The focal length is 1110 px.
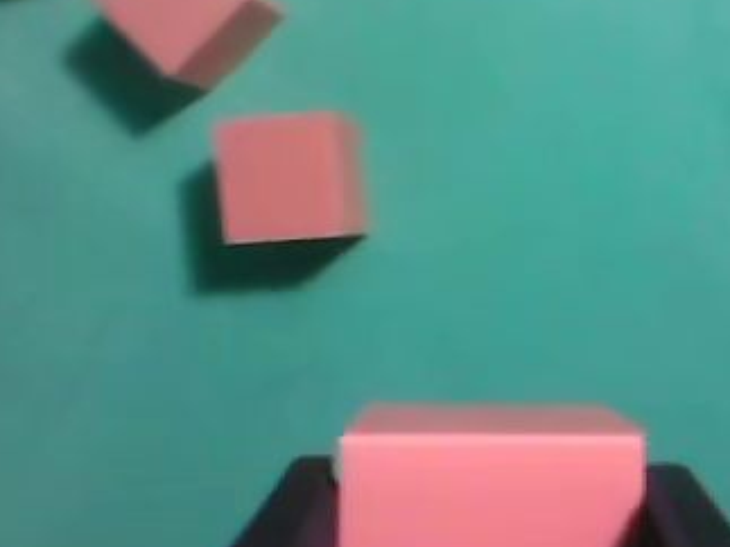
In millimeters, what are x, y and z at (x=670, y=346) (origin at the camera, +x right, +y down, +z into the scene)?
(79, 19, 284)

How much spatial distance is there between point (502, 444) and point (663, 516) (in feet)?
0.06

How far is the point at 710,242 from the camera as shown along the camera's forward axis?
0.918 ft

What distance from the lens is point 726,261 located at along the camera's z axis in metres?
0.28

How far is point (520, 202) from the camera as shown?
0.29m

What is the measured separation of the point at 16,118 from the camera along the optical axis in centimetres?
31.4

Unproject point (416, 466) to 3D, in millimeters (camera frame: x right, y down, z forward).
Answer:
(5, 19, 111)

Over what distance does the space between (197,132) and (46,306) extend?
0.06m

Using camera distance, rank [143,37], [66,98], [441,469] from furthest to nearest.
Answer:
1. [66,98]
2. [143,37]
3. [441,469]

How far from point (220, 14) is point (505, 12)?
73mm

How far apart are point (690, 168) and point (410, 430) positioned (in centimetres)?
18.8

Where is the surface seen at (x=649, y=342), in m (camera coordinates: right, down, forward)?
(0.074, 0.018, 0.285)

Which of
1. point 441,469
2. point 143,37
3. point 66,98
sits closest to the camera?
point 441,469

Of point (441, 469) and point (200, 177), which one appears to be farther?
point (200, 177)

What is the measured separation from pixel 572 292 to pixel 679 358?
3.2 cm

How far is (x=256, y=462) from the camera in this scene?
30.9cm

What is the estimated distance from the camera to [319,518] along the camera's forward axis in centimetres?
10.5

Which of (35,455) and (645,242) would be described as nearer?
(645,242)

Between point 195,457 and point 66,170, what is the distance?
0.09 meters

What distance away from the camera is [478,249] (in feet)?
0.96

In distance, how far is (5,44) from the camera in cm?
31.3

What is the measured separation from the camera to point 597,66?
28.2 cm
